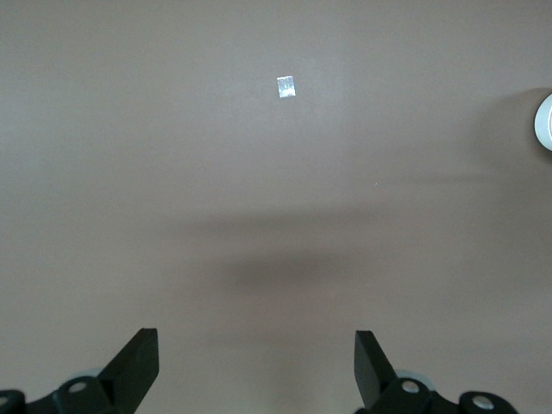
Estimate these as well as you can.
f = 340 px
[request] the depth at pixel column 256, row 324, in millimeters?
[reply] The depth is 589 mm.
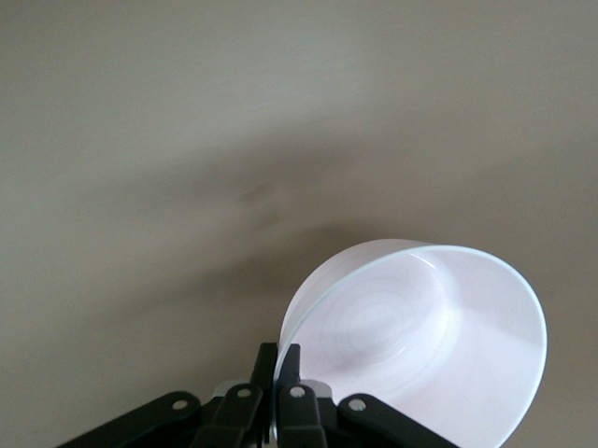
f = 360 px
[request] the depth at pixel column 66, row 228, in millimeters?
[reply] The depth is 245 mm.
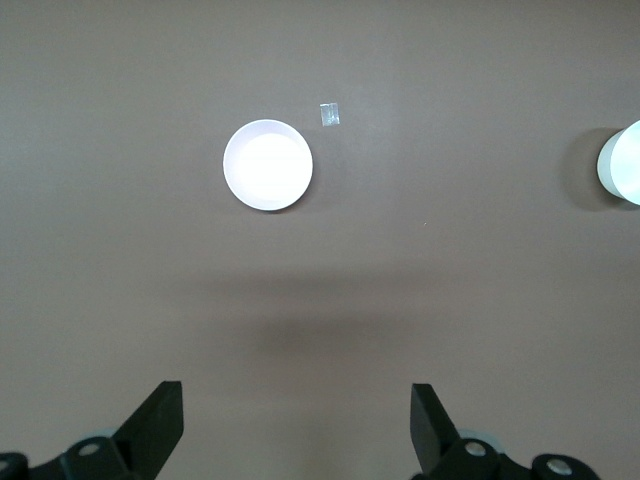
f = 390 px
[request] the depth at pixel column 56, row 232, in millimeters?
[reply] The depth is 573 mm.
